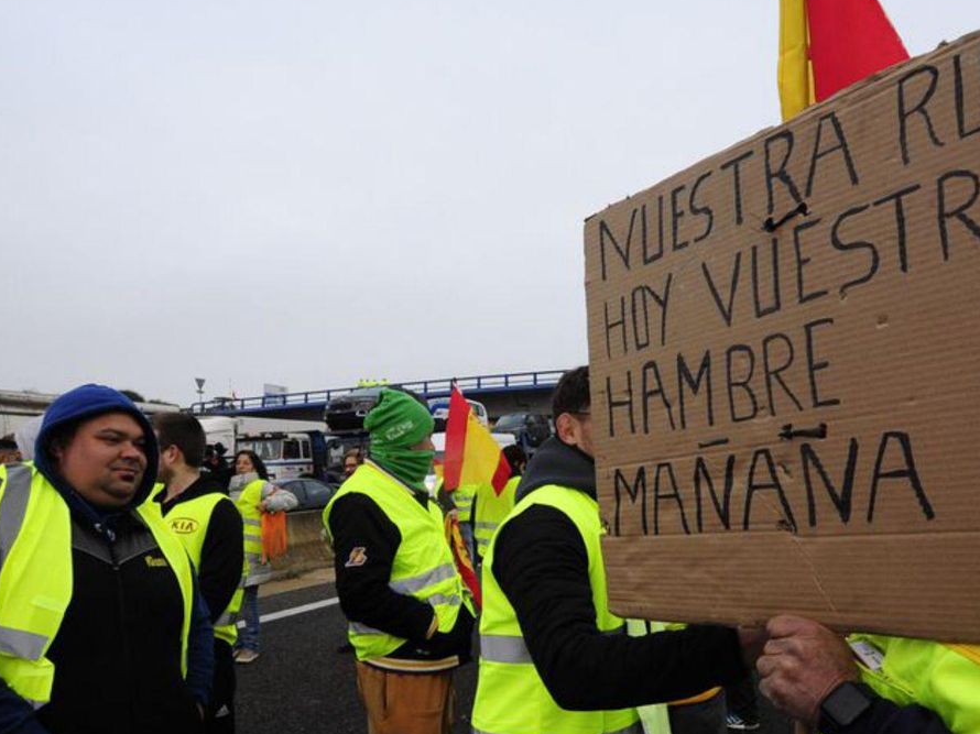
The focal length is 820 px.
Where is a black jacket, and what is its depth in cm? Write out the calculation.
Pixel: (569, 610)
Endpoints: (520, 483), (665, 700)
Apparent size = sqrt((665 - 520)^2 + (700 - 483)^2) = 261 px
Real size: about 48.9 cm
Depth = focal length * real size / apparent size = 820 * 48.9 / 261 = 153.6 cm
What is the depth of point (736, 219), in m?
1.360
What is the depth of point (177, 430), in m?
3.042
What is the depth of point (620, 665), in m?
1.475
